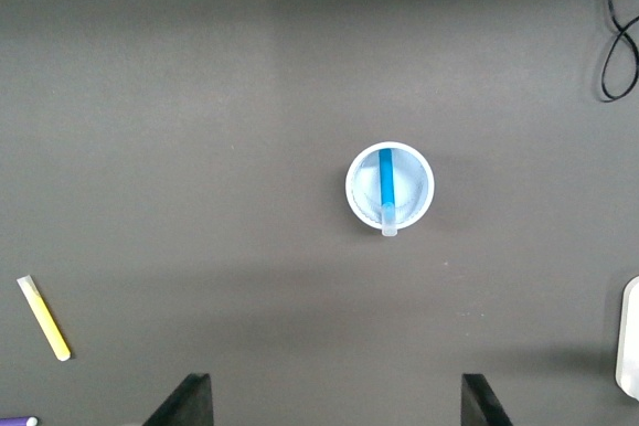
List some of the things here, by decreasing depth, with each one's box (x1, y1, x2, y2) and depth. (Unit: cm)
- yellow marker: [17, 276, 71, 361]; 60.6 cm
- white cup: [345, 141, 435, 230]; 52.3 cm
- blue marker: [379, 149, 397, 236]; 45.8 cm

